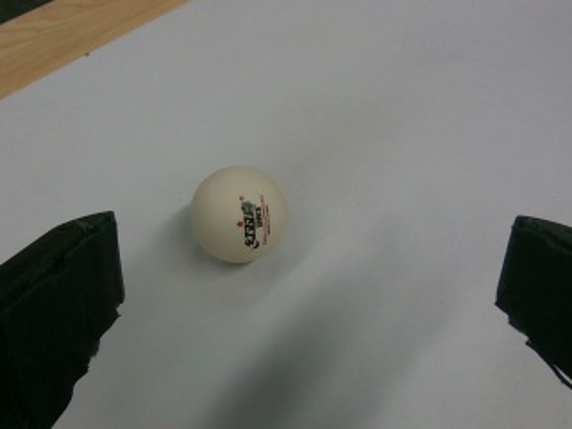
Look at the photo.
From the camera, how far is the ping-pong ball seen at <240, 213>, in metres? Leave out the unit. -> 0.146
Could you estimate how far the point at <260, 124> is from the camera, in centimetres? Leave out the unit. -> 21.4
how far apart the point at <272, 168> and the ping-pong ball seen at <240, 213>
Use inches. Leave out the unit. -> 2.4
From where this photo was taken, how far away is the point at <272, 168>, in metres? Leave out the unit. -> 0.200
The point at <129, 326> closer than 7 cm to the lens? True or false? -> false
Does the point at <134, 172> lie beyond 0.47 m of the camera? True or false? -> false
